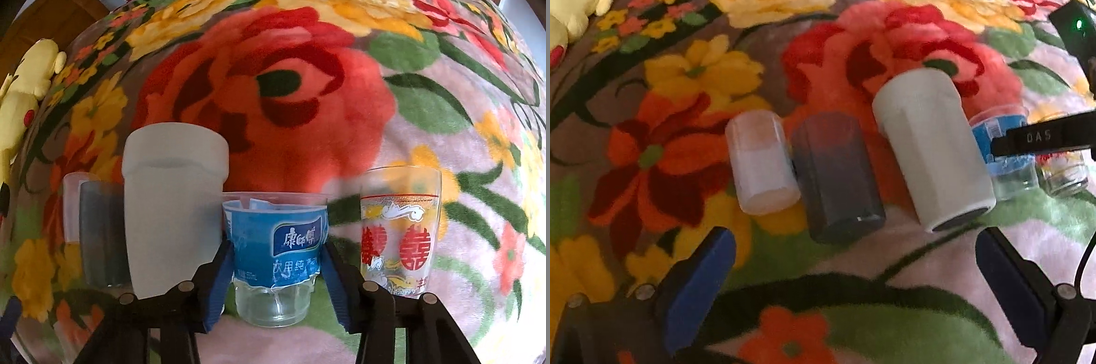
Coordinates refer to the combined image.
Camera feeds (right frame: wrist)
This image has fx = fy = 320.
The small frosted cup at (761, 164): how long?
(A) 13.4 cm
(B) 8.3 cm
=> B
